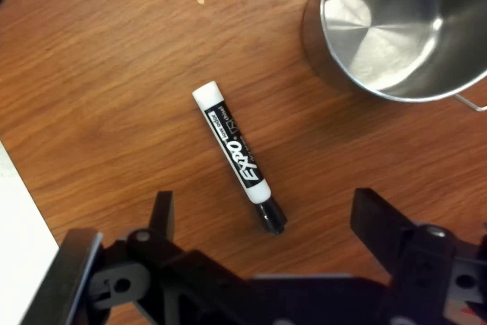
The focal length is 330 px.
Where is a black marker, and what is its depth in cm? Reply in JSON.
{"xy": [208, 96], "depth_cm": 22.7}
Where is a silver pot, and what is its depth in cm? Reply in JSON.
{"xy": [410, 46], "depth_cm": 22.3}
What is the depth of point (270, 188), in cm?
25.2
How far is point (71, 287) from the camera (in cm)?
8.9
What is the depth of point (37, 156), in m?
0.264
